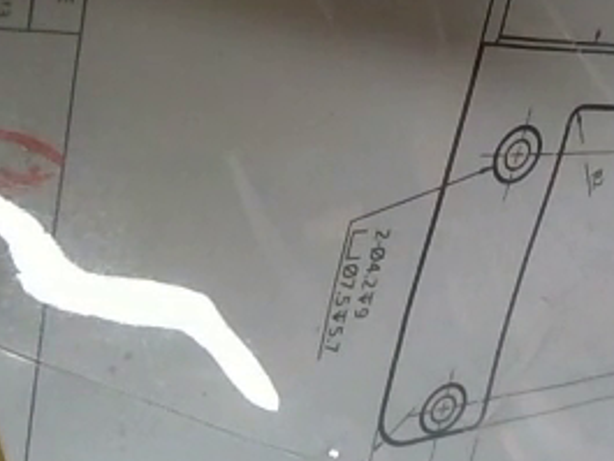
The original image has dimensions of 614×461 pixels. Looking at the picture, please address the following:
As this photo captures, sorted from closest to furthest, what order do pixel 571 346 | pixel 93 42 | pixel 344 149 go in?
pixel 93 42 → pixel 344 149 → pixel 571 346

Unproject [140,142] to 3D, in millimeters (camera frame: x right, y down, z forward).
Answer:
(-16, -9, 92)

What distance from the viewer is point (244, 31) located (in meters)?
0.092

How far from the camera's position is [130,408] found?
10.7 cm

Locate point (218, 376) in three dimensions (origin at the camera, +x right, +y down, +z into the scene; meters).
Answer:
(-0.010, 0.017, 0.111)

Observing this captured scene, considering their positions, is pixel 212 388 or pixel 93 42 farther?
pixel 212 388

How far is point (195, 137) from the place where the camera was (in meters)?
0.095

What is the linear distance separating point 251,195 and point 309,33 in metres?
0.019

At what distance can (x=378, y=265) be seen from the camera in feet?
0.382

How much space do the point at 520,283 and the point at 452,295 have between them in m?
0.013

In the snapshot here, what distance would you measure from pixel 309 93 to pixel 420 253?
31 mm

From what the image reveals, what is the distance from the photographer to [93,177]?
0.301ft

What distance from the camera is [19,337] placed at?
96 mm

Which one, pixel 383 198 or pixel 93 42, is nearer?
pixel 93 42

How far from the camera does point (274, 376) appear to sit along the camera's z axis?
4.56 inches

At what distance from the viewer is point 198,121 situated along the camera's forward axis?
0.094 metres

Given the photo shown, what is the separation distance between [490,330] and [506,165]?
27 millimetres

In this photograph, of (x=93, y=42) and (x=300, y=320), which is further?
(x=300, y=320)

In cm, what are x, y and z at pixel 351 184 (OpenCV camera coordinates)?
(0.5, -0.6, 10.8)

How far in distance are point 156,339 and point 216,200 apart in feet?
0.056

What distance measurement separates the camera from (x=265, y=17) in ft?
0.304

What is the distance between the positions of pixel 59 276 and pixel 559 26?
0.067 metres

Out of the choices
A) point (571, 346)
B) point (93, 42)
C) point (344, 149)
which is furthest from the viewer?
point (571, 346)
